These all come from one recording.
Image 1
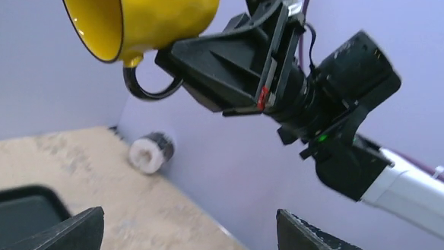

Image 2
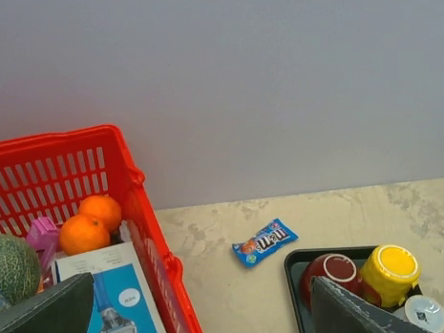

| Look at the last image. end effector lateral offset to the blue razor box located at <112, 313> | Left 0.133 m. |
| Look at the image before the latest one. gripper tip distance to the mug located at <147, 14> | 0.122 m. |
